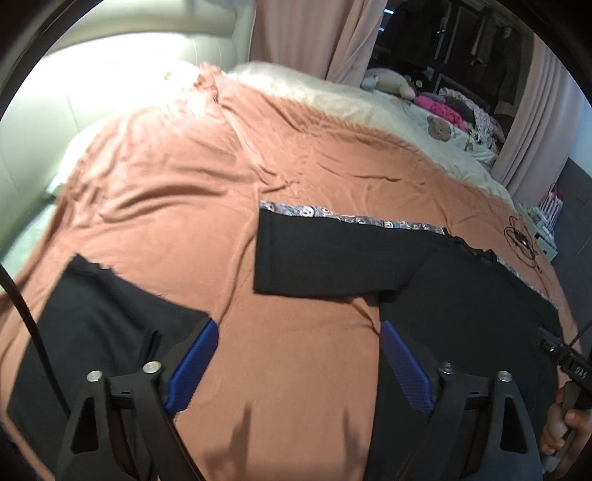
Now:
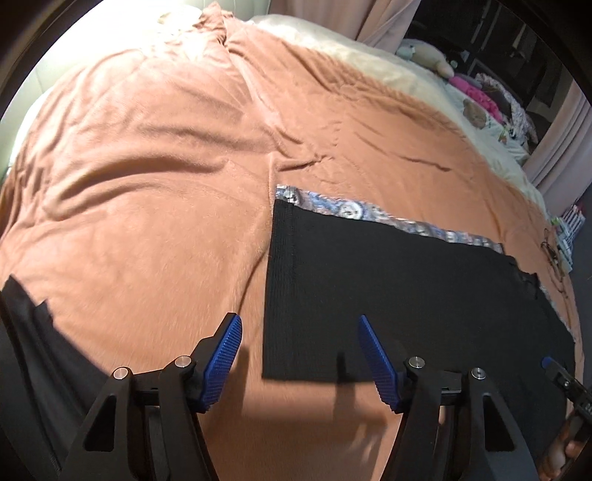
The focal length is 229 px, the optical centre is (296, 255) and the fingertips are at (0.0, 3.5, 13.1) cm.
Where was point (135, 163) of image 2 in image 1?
[173, 188]
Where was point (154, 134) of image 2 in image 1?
[183, 171]
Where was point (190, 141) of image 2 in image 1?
[205, 176]
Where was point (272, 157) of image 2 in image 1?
[257, 185]
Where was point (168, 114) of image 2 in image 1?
[190, 158]
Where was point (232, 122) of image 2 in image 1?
[230, 164]
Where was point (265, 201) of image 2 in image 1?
[253, 210]
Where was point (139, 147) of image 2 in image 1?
[175, 179]
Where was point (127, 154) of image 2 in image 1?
[167, 183]
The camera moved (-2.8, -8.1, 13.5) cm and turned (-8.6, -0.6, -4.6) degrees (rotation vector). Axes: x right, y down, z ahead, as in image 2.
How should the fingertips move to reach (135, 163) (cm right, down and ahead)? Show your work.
In image 1: (173, 188)
Lens distortion: too large to triangulate
Estimated depth ≈ 17.5 cm
Right of the camera ≈ -16.3 cm
Down from the camera ≈ -9.3 cm
From the fingertips = (right, down, depth) - fingertips = (-16.3, -9.3, 17.5) - (0.0, 3.5, 13.1) = (-16.3, -12.8, 4.4) cm
If I closed now, would that point be between the fingertips? no
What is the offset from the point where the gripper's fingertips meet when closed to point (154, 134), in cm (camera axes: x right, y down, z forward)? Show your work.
In image 1: (183, 171)
Lens distortion: too large to triangulate
Estimated depth ≈ 18.8 cm
Right of the camera ≈ -15.6 cm
Down from the camera ≈ -13.3 cm
From the fingertips = (right, down, depth) - fingertips = (-15.6, -13.3, 18.8) - (0.0, 3.5, 13.1) = (-15.6, -16.8, 5.7) cm
If I closed now, would that point be between the fingertips? no
